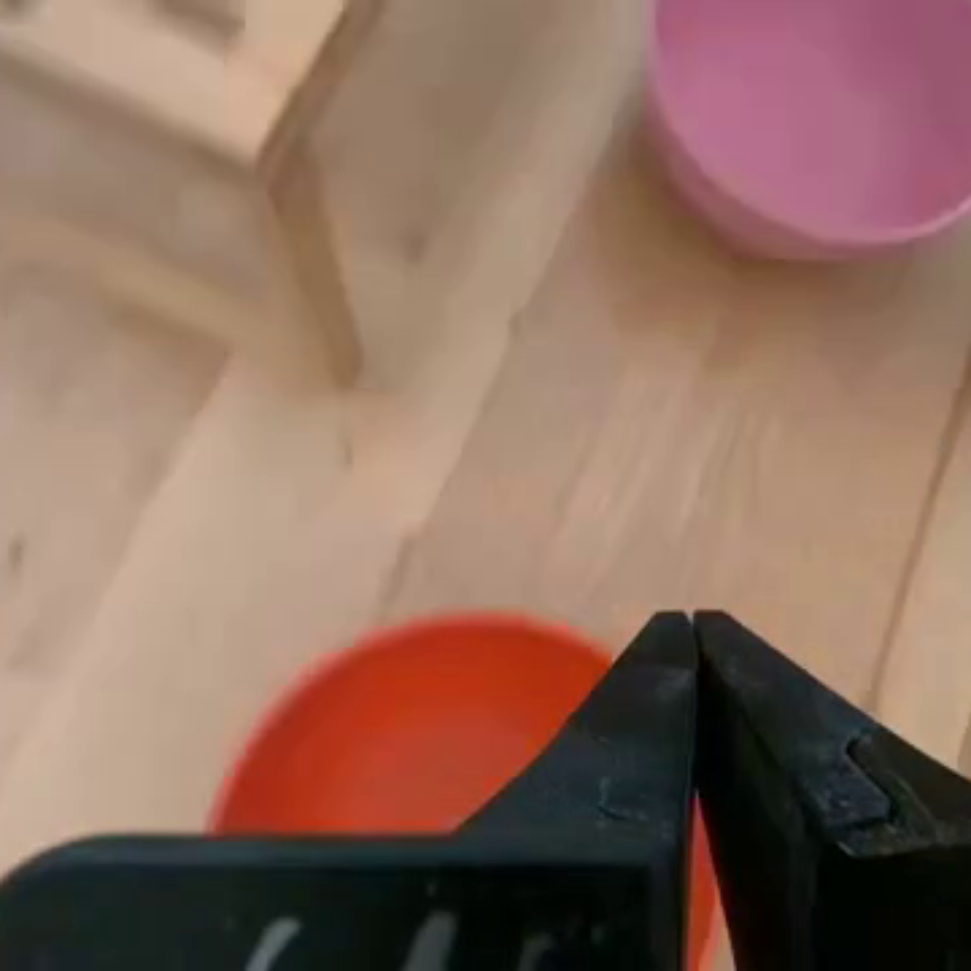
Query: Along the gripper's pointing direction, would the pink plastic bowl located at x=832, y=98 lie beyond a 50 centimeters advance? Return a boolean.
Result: false
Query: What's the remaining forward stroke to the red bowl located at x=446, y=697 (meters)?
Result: Approximately 0.171 meters.
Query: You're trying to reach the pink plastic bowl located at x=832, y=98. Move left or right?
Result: Right.
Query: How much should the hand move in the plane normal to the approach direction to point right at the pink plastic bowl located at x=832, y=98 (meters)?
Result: The gripper should go 0.081 meters to the right and 0.088 meters up.
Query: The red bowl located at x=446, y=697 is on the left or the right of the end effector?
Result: Pretty sure it's left.
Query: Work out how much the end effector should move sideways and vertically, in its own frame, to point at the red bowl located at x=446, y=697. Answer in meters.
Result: In the gripper frame, pointing the fingers straight at the red bowl located at x=446, y=697 calls for a shift of 0.072 meters to the left and 0.119 meters down.
